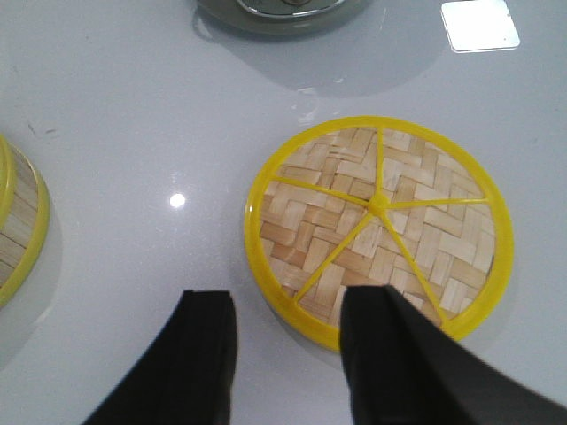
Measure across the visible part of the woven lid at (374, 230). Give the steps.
Physical span ≈ 22.0 cm
Opposite edges: (245, 242), (509, 218)
Span in pixels = √((509 − 245)² + (242 − 218)²) = 265 px
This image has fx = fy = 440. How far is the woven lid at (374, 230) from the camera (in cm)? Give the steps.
Depth = focal length × physical span / span in pixels = 440 × 22.0 / 265 = 36.5 cm
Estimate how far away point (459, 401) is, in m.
0.067
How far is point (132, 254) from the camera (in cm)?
38.5
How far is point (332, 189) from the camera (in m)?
0.364
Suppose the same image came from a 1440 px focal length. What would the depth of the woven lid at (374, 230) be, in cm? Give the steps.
Depth = focal length × physical span / span in pixels = 1440 × 22.0 / 265 = 119.5 cm
